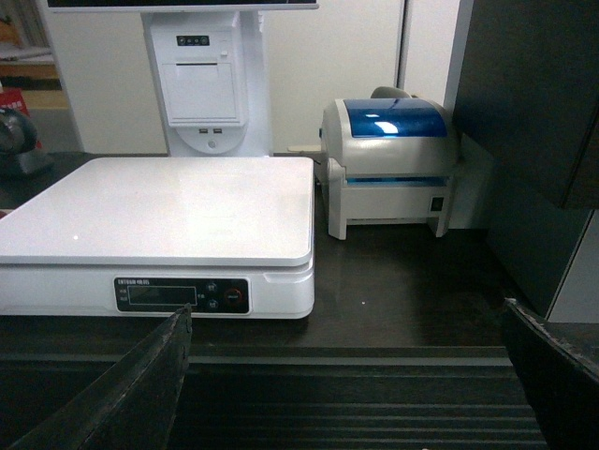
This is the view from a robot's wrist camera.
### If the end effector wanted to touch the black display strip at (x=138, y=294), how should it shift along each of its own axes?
177 mm left, 165 mm down, 209 mm forward

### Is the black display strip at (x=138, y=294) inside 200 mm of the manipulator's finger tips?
No

